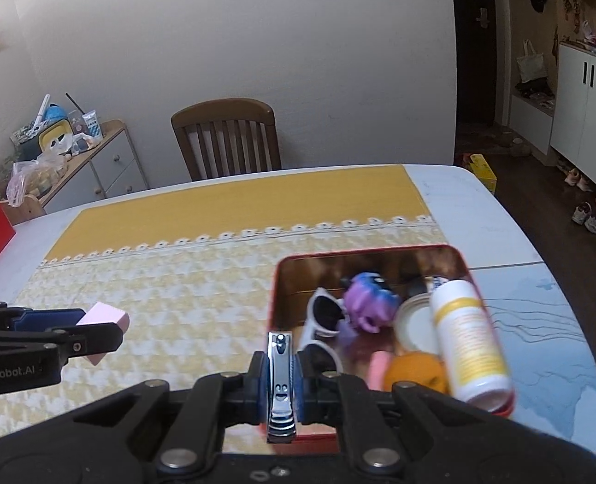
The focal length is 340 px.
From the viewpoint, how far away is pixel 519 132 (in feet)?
7.718

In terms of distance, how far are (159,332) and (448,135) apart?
4.214 ft

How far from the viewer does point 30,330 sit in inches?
6.49

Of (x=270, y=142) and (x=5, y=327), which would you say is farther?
(x=270, y=142)

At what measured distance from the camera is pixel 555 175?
195.8cm

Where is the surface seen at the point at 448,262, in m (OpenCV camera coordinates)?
(0.152, 0.017, 0.323)

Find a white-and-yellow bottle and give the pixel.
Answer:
[468,338]

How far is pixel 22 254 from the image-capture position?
1.885 feet

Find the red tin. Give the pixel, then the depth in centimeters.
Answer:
(380, 253), 32.9 centimeters

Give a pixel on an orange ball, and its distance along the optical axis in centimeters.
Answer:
(415, 370), 22.4 centimeters

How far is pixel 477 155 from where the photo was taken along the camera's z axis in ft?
5.053

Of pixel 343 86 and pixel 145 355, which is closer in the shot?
pixel 145 355

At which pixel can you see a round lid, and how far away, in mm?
(417, 327), 287 mm

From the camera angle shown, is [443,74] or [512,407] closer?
[512,407]

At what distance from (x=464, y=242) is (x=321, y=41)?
942 millimetres

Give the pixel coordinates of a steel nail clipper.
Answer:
[281,387]

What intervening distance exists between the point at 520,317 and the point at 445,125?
43.78 inches

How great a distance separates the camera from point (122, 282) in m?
0.439

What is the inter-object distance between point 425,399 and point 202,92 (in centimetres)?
127.9

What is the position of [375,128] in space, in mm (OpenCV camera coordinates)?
(296, -436, 1237)

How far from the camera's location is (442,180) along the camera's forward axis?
0.539 m

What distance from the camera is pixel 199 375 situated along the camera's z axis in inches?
12.12
